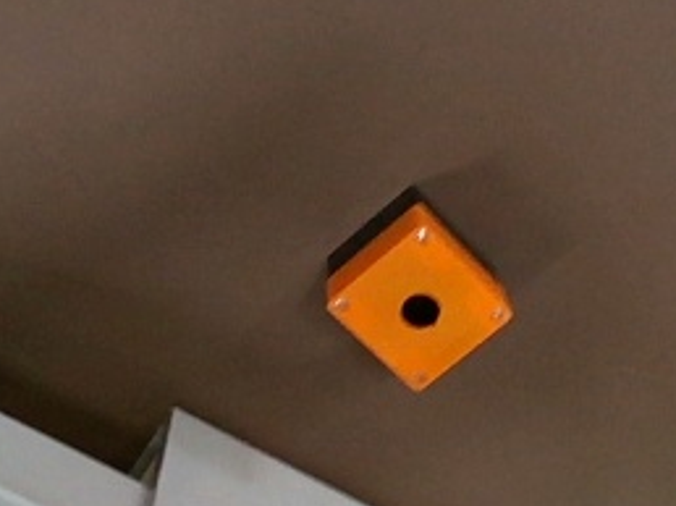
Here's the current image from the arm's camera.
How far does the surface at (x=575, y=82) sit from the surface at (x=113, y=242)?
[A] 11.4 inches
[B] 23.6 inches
[A]

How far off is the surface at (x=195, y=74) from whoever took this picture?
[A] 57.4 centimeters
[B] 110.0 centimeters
[A]

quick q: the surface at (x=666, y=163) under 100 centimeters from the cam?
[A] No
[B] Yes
[B]

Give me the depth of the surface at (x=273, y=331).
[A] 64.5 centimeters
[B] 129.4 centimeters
[A]

